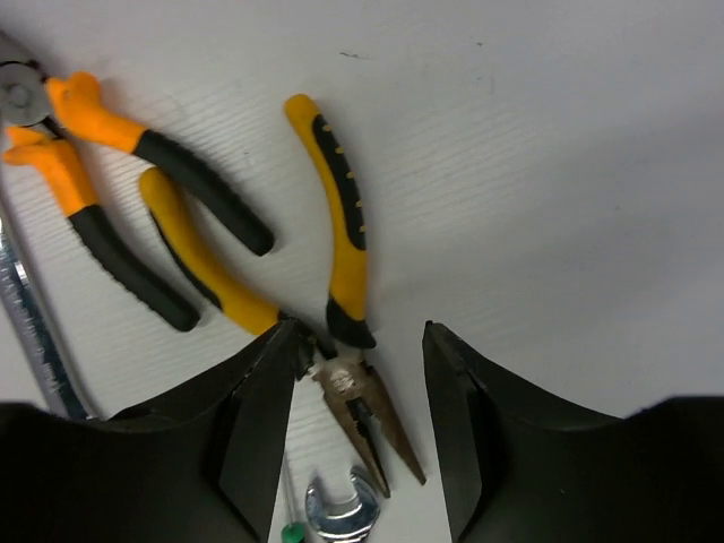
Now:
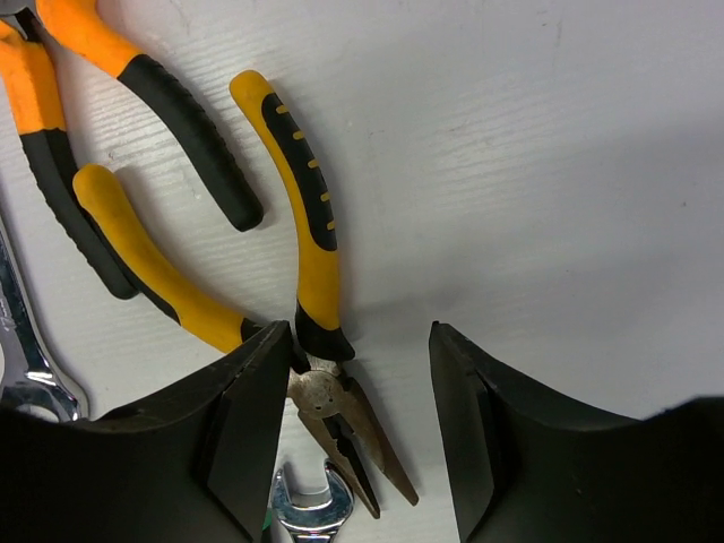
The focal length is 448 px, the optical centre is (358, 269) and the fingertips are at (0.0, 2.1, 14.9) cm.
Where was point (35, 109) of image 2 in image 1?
[74, 192]
